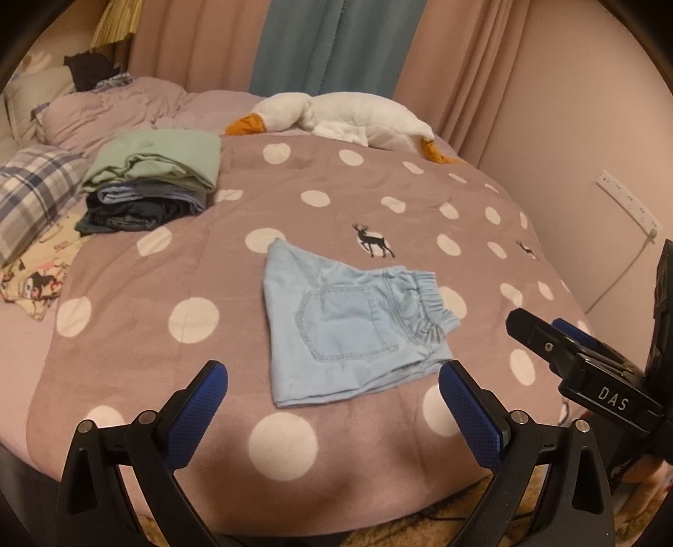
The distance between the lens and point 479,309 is 16.6 inches.
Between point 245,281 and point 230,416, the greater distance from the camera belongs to point 245,281.
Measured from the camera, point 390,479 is 8.2 inches away.
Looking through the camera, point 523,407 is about 11.4 inches away.
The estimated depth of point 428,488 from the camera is 8.1 inches.
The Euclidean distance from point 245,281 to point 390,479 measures 12.0 inches.
